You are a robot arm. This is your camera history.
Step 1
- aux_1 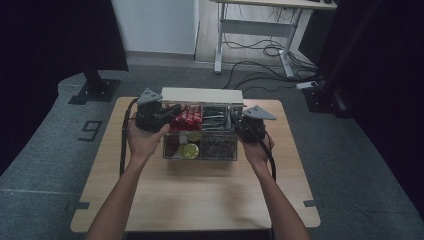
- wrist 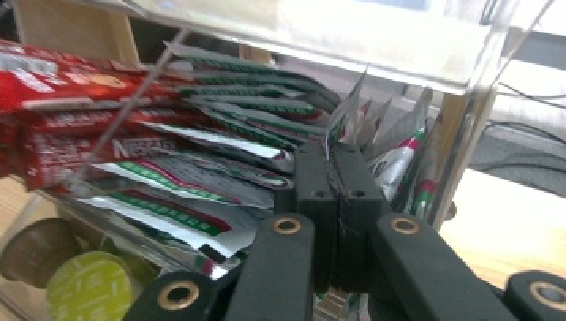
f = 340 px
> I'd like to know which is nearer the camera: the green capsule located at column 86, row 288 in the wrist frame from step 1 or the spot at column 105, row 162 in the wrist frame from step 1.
spot at column 105, row 162 in the wrist frame from step 1
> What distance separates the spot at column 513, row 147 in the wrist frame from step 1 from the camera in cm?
152.3
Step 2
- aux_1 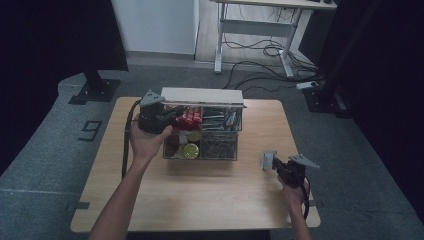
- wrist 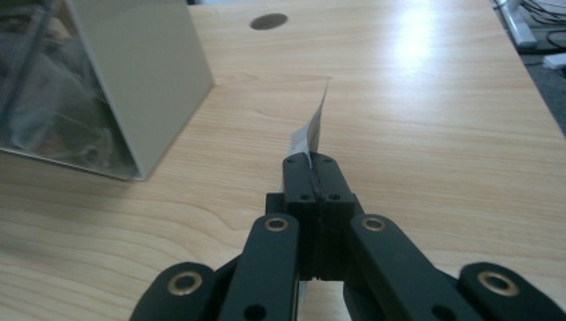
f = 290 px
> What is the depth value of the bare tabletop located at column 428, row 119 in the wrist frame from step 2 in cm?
20.9
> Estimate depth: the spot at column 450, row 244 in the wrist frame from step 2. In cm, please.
15.1
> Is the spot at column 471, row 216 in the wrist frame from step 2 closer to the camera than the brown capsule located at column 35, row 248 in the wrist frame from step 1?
Yes
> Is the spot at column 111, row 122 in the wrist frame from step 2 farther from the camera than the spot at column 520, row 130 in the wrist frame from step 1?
No
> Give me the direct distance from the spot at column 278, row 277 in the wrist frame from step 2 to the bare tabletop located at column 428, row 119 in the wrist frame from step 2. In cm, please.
19.6
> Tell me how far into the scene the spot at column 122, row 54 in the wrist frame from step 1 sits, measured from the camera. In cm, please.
28.2
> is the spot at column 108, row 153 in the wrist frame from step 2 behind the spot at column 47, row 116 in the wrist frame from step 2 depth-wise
Yes
